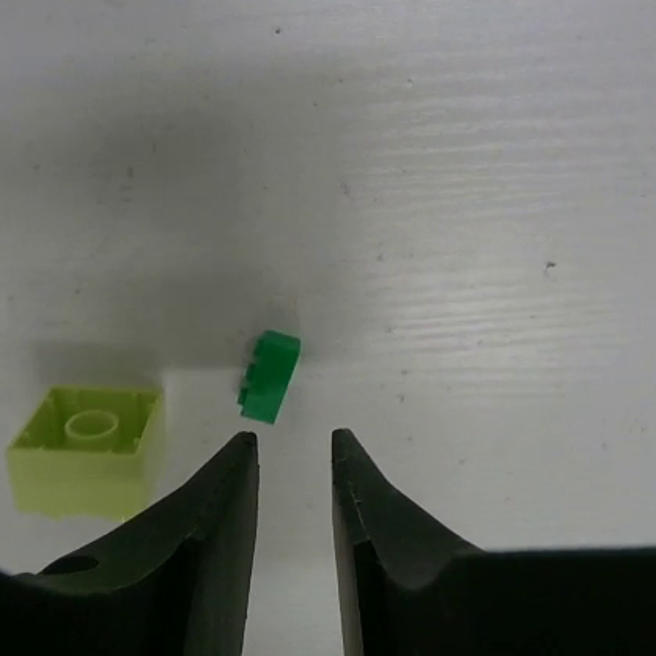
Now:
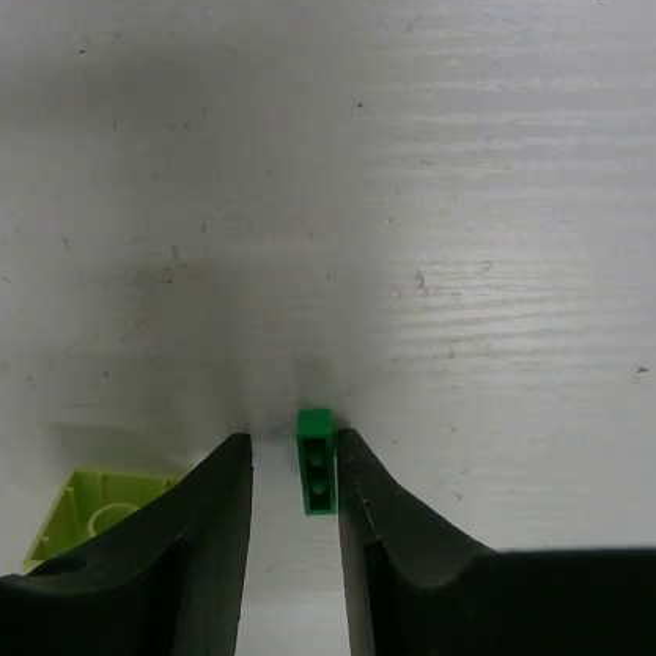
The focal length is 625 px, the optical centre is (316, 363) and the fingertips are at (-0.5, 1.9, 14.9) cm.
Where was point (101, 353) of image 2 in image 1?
[74, 270]
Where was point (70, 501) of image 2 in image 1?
[49, 410]
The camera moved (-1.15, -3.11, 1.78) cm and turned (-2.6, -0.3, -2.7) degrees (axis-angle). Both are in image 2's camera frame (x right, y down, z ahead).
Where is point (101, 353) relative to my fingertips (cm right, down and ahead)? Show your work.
Same point in image 1: (74, 270)
Lens distortion: small
With the camera's turn undone = (74, 270) rotated by (2.6, 0.3, 2.7) degrees = (81, 230)
Shift in y = 230 - 353 = -123 px
Pixels from centre = 230 - 363 = -133 px
Depth = (focal length * move down - pixels from centre * move ahead) / shift = (625 * (-3.11) - (-133) * 1.78) / (-123) = (-1943.75 - (-236.74)) / (-123) = -1707.01 / (-123) = 13.9 cm
Right of the camera = (x - centre x) * depth / focal length = (101 - 316) * 13.9 / 625 = -4.8 cm
Down from the camera = (y - centre y) * depth / focal length = (353 - 363) * 13.9 / 625 = -0.2 cm
Offset = (right, down, depth) - fingertips = (-4.8, -0.2, 13.9) - (-0.5, 1.9, 14.9) = (-4.3, -2.1, -1.0) cm
Would closing now pinch that exact spot? no
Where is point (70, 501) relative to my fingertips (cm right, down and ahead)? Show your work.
Same point in image 1: (49, 410)
Lens distortion: small
With the camera's turn undone = (49, 410) rotated by (2.6, 0.3, 2.7) degrees = (52, 369)
Shift in y = 369 - 501 = -132 px
Pixels from centre = 369 - 363 = 6 px
Depth = (focal length * move down - pixels from centre * move ahead) / shift = (625 * (-3.11) - 6 * 1.78) / (-132) = (-1943.75 - 10.68) / (-132) = -1954.43 / (-132) = 14.8 cm
Right of the camera = (x - centre x) * depth / focal length = (70 - 316) * 14.8 / 625 = -5.8 cm
Down from the camera = (y - centre y) * depth / focal length = (501 - 363) * 14.8 / 625 = 3.3 cm
Offset = (right, down, depth) - fingertips = (-5.8, 3.3, 14.8) - (-0.5, 1.9, 14.9) = (-5.3, 1.4, -0.1) cm
Would closing now pinch that exact spot? no
